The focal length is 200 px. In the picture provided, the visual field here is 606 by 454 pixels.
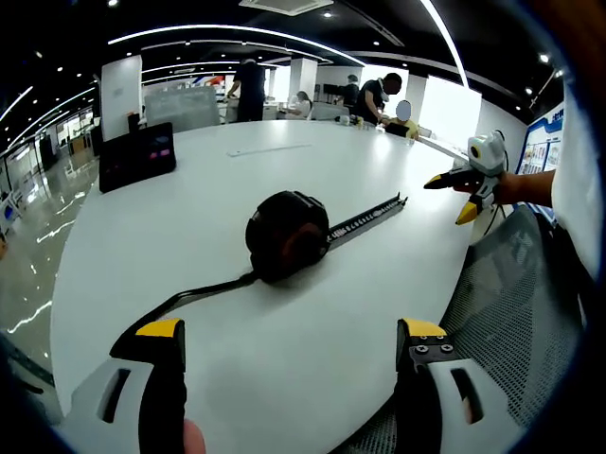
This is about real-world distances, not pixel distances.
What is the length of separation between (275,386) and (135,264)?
0.227m

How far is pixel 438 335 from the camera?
0.249 ft

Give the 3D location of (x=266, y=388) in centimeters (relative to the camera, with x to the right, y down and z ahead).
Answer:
(-2.6, 13.3, 12.7)

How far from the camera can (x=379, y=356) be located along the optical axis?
15.4 cm

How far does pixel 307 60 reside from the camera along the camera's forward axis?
14.635 ft

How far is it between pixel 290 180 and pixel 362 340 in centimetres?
35.1

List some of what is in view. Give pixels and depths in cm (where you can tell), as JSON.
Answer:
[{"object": "grey mesh chair", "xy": [516, 285]}, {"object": "case", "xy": [286, 235], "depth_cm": 17.2}]

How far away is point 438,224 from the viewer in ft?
1.177

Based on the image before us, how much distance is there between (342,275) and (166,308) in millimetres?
203

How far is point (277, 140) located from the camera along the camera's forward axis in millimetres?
723

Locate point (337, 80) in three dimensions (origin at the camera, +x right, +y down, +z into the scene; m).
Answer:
(1.300, -4.842, 5.099)

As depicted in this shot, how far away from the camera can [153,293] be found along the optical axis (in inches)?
6.94

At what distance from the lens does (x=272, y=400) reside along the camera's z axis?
0.388ft

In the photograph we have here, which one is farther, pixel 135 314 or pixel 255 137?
pixel 255 137

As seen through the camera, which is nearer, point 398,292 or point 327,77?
point 398,292

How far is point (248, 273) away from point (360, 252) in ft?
0.502

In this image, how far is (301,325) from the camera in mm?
179

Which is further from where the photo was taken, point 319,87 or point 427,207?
point 319,87
